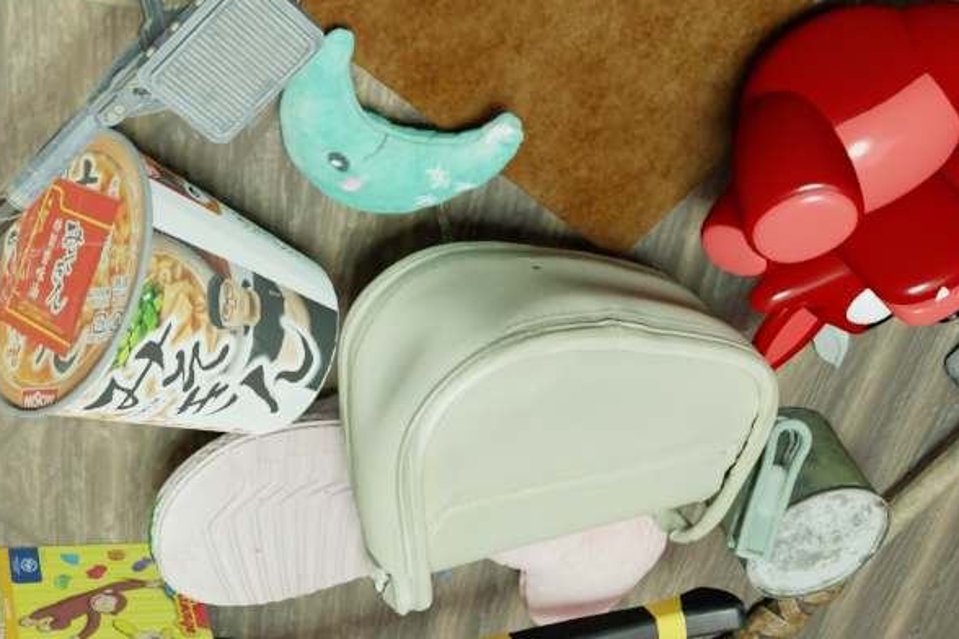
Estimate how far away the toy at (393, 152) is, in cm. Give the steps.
Edge pixels: (292, 77), (491, 180)
Physical span ≈ 9.8 cm
Apparent span = √((491 - 292)² + (180 - 77)²) = 224 px
Focal length ≈ 1500 px
Distance from the camera = focal length · physical span / apparent span = 1500 · 9.8 / 224 = 65.6 cm
